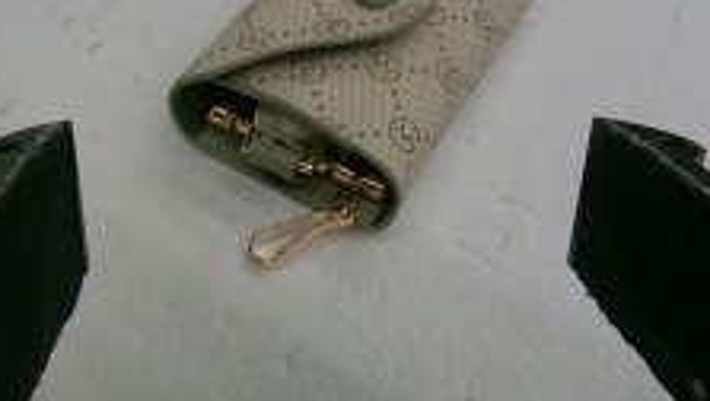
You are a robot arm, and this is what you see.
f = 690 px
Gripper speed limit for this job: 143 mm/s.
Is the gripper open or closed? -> It is open.
depth from camera for the spot at (141, 326)
I need it in cm. Tell me briefly. -> 14.9 cm or so.
Is it the case that the spot at (148, 224) is closer to the camera than the spot at (68, 240)? Yes or no? -> No.
In this picture, how far from the camera is the spot at (507, 370) (cm)? Tell me briefly. -> Roughly 15.6 cm from the viewpoint.
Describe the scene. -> A beige patterned pouch with green trim lies on a pale surface, with gold-coloured metal hardware showing at its open end. A metal clip hangs out of that end. Two dark gripper jaws are visible at the left and right edges.
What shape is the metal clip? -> It is an elongated, narrow loop.
camera to the key pouch located at (364, 58) distance pls
I need it in cm. Answer in a sentence. -> It's roughly 16.8 cm from the lens.
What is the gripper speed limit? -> 143 mm/s
